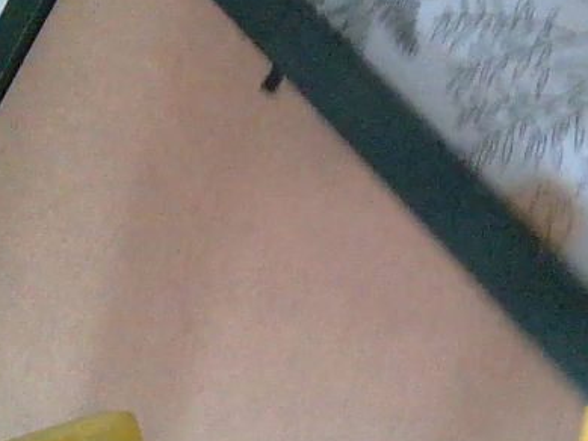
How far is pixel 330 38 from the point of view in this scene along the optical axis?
0.514 ft

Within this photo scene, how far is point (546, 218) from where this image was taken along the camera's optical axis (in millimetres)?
129

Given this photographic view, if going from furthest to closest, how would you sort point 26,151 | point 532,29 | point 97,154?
point 26,151 > point 97,154 > point 532,29

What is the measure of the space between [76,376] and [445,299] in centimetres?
14.3

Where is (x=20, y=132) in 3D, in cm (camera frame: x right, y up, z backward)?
(-10.3, 3.3, -23.2)

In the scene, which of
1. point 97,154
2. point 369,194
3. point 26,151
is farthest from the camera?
point 26,151

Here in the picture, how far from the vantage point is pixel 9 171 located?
0.776ft

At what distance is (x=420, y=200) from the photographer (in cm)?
14.4

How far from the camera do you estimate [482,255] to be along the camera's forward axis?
0.136 meters

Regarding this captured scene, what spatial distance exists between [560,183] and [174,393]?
0.134 m

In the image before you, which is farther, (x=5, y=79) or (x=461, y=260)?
(x=5, y=79)

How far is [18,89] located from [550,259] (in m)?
0.200

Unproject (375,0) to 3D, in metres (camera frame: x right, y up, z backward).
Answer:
(0.021, 0.057, -0.150)

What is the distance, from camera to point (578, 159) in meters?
0.124

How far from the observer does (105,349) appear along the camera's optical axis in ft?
0.691

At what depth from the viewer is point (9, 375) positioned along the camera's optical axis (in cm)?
24.2

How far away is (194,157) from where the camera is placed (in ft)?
0.608

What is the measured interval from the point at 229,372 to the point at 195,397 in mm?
17

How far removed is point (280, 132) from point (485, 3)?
0.065m

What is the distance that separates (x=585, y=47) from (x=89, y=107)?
16.0cm

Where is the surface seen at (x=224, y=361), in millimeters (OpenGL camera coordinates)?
(-21, -43, -182)
